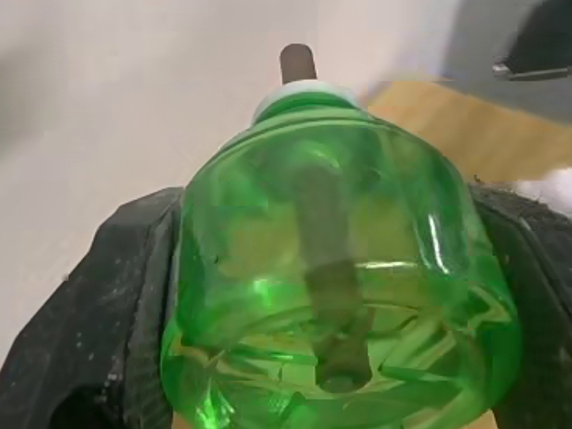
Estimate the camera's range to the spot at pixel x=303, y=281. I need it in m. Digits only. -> 0.067
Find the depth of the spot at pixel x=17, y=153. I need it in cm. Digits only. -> 24.1
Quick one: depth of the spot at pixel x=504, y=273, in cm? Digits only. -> 7.7
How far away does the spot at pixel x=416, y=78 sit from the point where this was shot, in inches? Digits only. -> 24.2
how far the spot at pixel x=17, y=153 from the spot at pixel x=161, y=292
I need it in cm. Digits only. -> 19.4
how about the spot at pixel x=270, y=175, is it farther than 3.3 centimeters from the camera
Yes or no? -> yes
